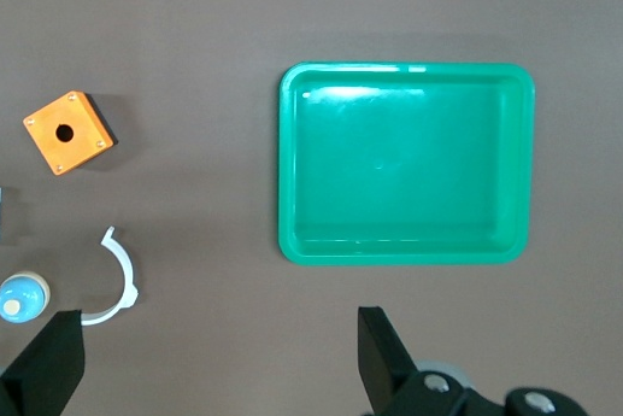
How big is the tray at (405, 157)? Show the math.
Physical size ≈ 33.0 cm
Opposite edges: (278, 163), (530, 163)
Size in pixels = 530 - 278 = 252 px
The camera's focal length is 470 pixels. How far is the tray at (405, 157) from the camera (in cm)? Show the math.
Depth = focal length × physical size / size in pixels = 470 × 33.0 / 252 = 61.5 cm
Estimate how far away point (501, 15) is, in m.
0.618
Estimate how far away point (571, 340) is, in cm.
65.4
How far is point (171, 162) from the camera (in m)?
0.620
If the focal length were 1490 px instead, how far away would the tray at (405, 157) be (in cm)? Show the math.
Depth = focal length × physical size / size in pixels = 1490 × 33.0 / 252 = 195.1 cm
